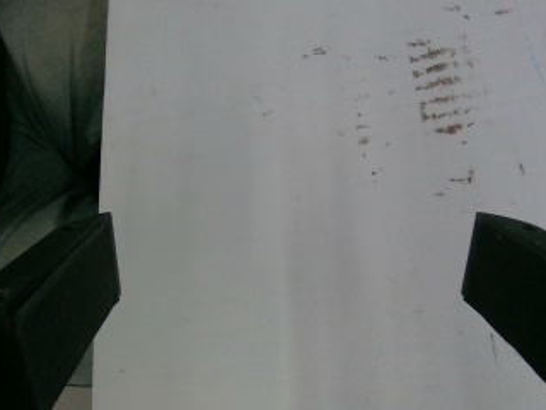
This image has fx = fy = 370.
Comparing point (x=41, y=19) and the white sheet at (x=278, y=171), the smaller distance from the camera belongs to the white sheet at (x=278, y=171).
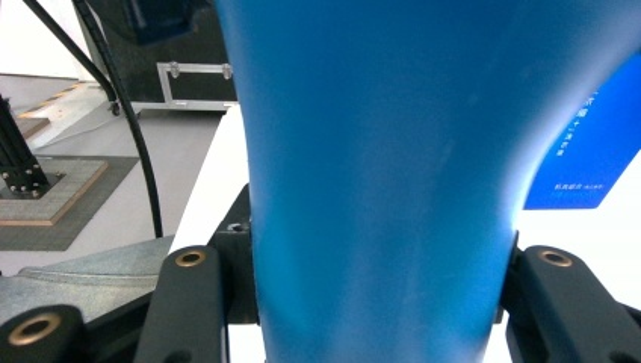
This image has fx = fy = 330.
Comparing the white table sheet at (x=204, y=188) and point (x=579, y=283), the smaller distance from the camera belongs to point (x=579, y=283).
